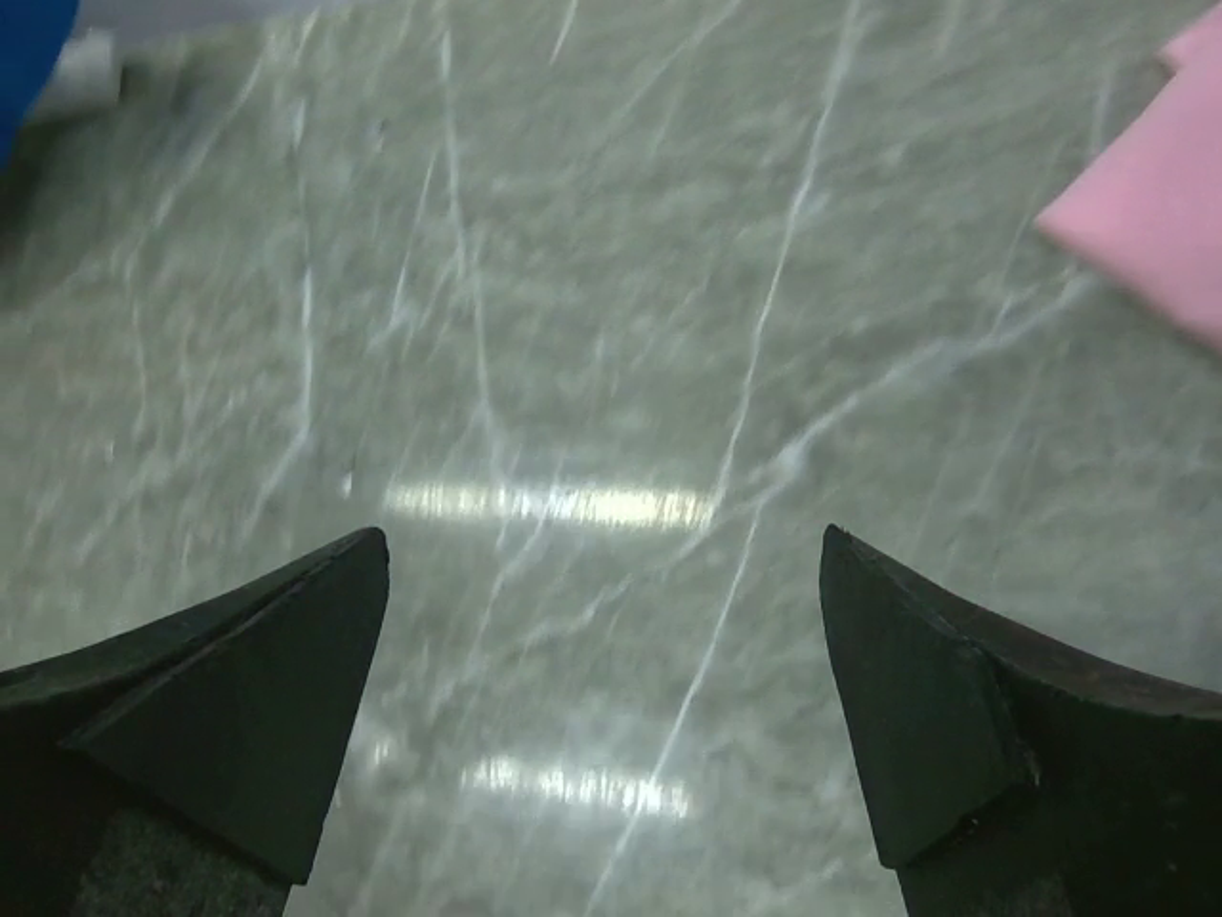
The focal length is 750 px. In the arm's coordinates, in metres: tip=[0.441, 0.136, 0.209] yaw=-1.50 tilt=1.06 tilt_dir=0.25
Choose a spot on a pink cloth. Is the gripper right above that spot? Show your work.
Pink cloth: at (1142, 211)
Spot straight below the gripper: (756, 563)
Offset right in the image ≈ 0.157 m
Offset up in the image ≈ 0.136 m
Image right, in the arm's axes = (cos(yaw), sin(yaw)) = (cos(-1.50), sin(-1.50)) = (0.071, -0.997)
Image up, in the arm's axes = (-sin(yaw), cos(yaw)) = (0.997, 0.071)
Move = offset right · image right + offset up · image up = 0.157 · (0.071, -0.997) + 0.136 · (0.997, 0.071) = (0.147, -0.147) m
Target = tip + move = (0.441, 0.136) + (0.147, -0.147) = (0.588, -0.011) m
Length of the move = √(0.147² + (-0.147)²) = 0.208 m
Lined up (within 0.02 m)? 0.208 ≥ 0.02, so no
